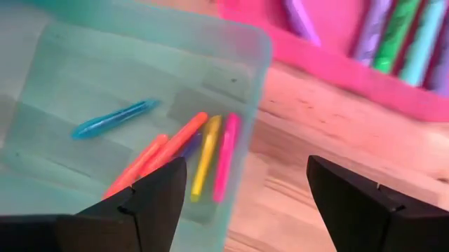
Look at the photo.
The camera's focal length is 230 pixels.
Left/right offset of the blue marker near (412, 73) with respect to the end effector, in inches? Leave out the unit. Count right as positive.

6.6

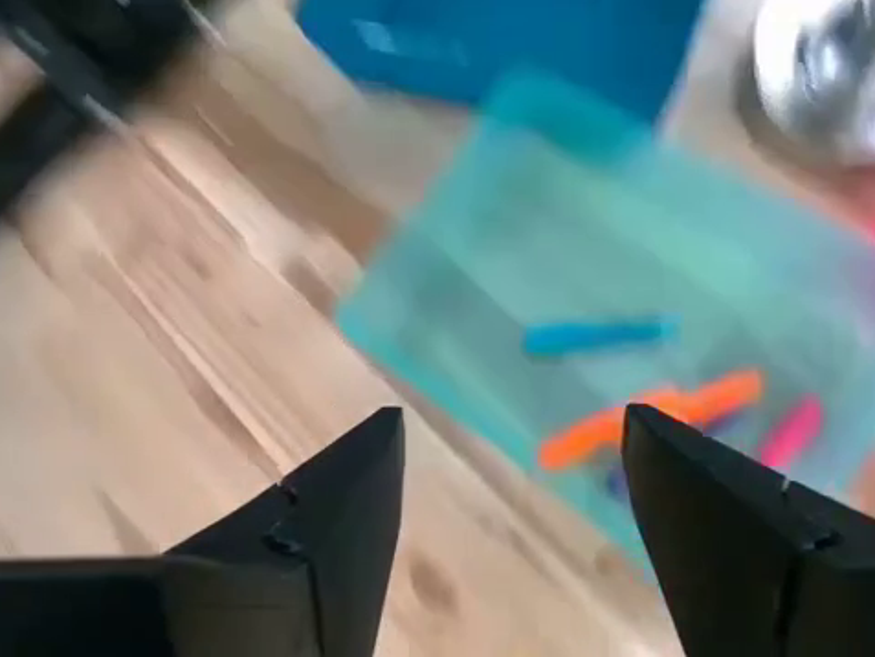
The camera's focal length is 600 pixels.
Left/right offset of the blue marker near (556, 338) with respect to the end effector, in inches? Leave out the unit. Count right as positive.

1.8

